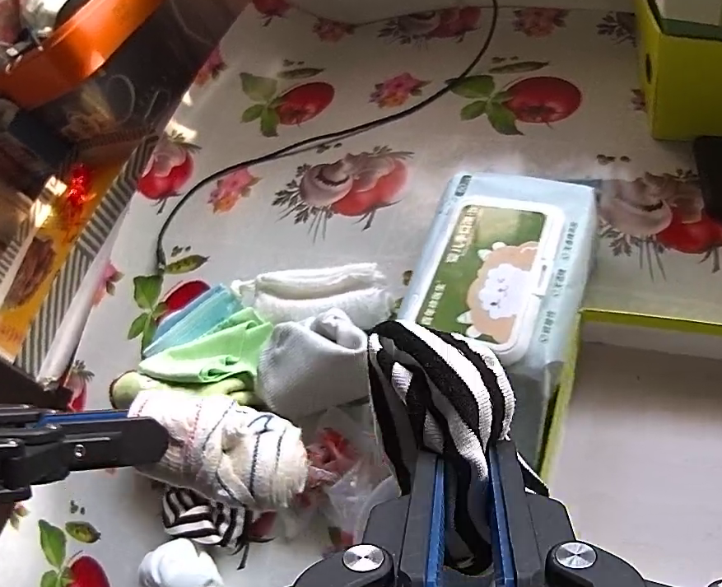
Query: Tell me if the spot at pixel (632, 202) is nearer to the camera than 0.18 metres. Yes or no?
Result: No
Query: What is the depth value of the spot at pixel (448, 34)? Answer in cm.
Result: About 49.7 centimetres
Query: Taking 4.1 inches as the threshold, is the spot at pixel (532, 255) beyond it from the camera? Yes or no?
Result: Yes
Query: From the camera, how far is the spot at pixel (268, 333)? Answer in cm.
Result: About 34.0 centimetres
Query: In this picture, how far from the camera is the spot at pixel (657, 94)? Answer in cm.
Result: About 29.5 centimetres
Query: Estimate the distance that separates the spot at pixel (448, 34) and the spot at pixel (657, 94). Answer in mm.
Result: About 271 millimetres
